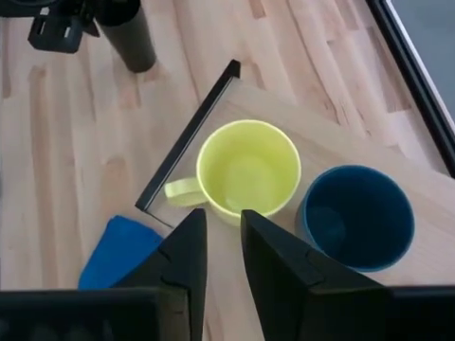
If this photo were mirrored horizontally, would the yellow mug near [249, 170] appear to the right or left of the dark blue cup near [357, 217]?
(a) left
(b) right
(b) right
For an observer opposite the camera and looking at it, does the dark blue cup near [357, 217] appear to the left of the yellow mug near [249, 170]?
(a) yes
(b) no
(a) yes
